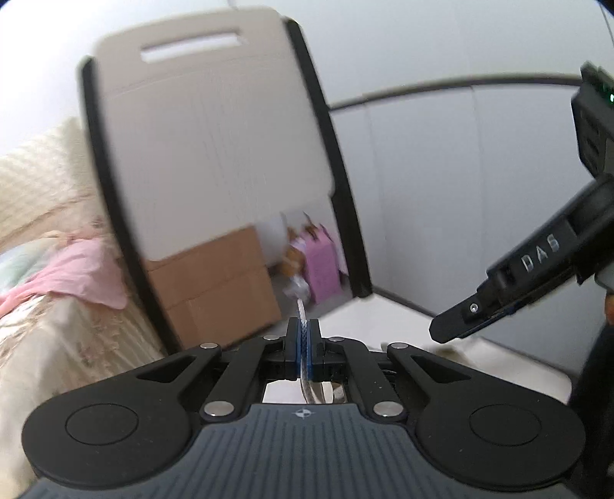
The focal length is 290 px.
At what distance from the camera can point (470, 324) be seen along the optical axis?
0.517 ft

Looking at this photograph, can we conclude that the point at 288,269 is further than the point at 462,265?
Yes

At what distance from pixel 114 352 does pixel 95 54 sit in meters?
0.562

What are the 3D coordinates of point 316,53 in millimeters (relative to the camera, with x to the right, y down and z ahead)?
(46, -682, 788)

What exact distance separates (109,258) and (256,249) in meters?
0.541

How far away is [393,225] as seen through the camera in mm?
869

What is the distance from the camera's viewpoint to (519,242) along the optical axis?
516 millimetres

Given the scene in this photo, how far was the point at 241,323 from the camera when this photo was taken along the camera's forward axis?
101.8cm

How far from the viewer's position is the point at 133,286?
0.322 metres

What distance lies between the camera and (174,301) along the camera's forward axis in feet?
2.838

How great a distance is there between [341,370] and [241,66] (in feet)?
1.341

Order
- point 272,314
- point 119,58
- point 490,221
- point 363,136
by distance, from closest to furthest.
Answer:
point 119,58 → point 490,221 → point 363,136 → point 272,314

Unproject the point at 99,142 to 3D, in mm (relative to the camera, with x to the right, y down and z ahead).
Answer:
(-252, -143, 270)

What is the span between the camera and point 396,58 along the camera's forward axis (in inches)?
22.70

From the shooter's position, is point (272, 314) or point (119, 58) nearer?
point (119, 58)

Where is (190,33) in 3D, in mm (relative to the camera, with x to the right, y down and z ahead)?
(-160, -318, 295)

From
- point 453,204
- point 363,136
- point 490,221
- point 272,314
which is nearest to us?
point 490,221

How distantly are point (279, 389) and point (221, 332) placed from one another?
0.703m

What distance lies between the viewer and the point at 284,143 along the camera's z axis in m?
0.387

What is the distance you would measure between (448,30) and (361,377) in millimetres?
711

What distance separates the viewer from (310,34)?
761 mm

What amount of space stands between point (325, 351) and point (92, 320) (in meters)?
0.595

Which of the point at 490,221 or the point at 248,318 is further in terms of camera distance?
the point at 248,318
